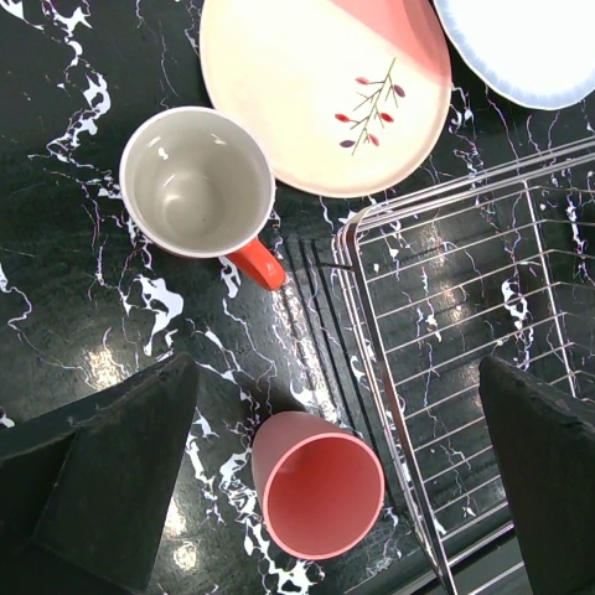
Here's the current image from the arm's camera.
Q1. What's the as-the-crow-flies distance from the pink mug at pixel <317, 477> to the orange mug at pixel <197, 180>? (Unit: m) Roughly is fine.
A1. Around 0.24 m

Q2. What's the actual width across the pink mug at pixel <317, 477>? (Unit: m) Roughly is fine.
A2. Around 0.08 m

